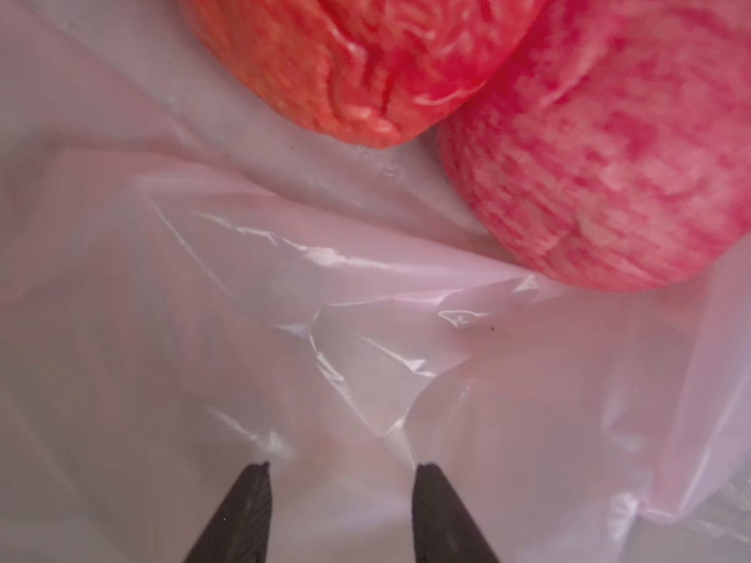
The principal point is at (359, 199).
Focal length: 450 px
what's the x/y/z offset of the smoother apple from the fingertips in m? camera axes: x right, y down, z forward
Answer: (0.054, -0.068, -0.012)
